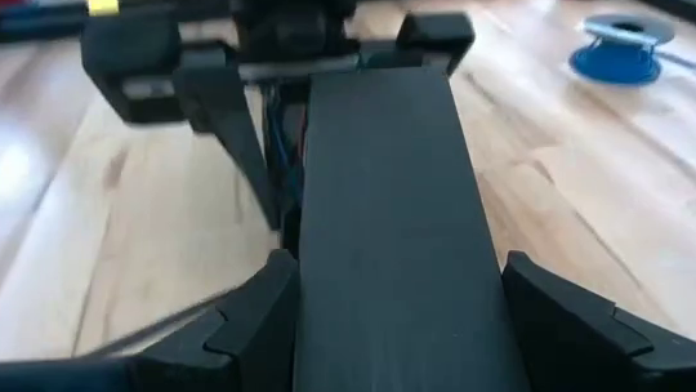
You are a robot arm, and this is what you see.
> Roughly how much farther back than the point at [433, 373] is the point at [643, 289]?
117 mm.
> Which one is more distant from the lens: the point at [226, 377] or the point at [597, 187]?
The point at [597, 187].
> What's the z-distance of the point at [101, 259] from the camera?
235 mm.
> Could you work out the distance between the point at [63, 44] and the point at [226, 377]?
594 mm.
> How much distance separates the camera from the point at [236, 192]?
274 mm.
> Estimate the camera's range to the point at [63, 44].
514 mm.
